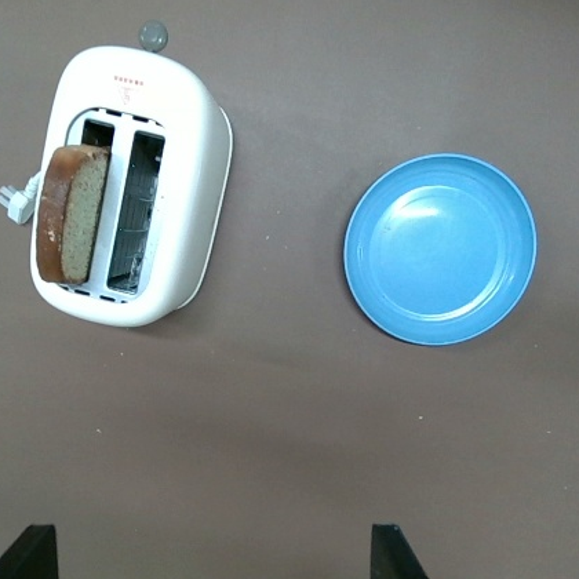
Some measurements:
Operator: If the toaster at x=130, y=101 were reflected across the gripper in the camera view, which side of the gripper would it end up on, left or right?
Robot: right
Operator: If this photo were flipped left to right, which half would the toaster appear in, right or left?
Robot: right
